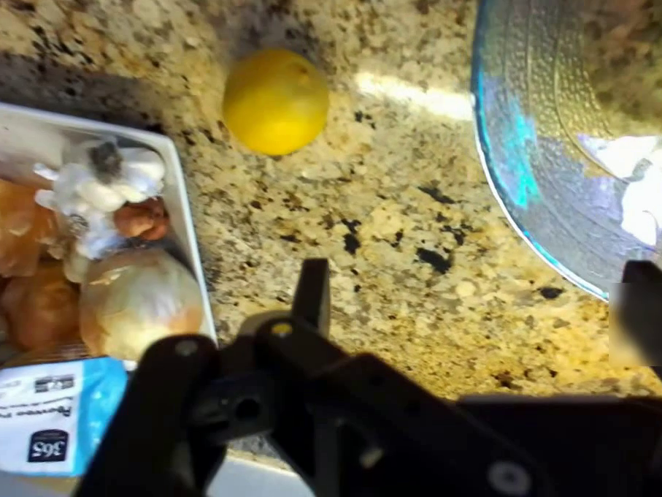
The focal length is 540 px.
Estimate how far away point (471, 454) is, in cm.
7.3
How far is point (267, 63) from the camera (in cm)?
28.5
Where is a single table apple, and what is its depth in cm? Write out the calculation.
Pixel: (275, 103)
Edges: (267, 155), (284, 49)
Size in the image = sqrt((284 - 267)^2 + (155 - 49)^2) = 107 px
Actual size ≈ 5.8 cm
Distance = focal length * actual size / size in the image = 540 * 5.8 / 107 = 29.3 cm
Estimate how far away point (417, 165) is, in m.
0.357
